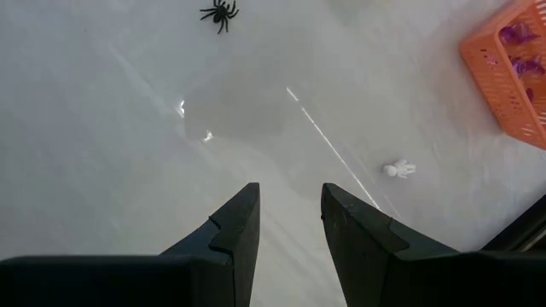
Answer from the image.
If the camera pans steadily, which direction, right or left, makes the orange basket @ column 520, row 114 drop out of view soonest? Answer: left
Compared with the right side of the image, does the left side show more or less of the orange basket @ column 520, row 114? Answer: less
